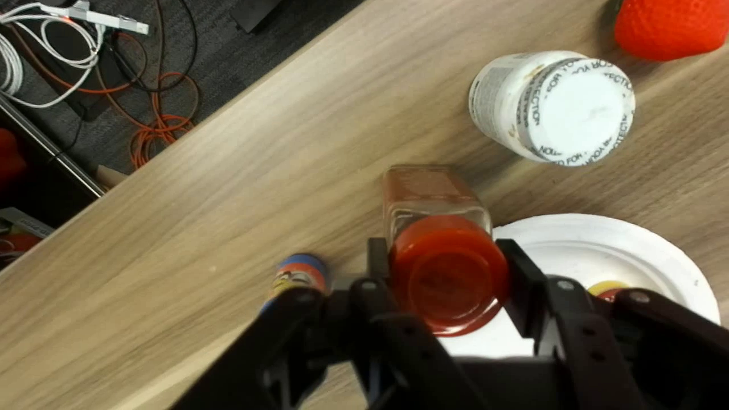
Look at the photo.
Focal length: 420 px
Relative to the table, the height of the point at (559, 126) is 3 inches.
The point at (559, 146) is 3 inches above the table.
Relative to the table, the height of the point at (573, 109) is 3 inches.
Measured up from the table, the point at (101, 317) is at 0 inches.
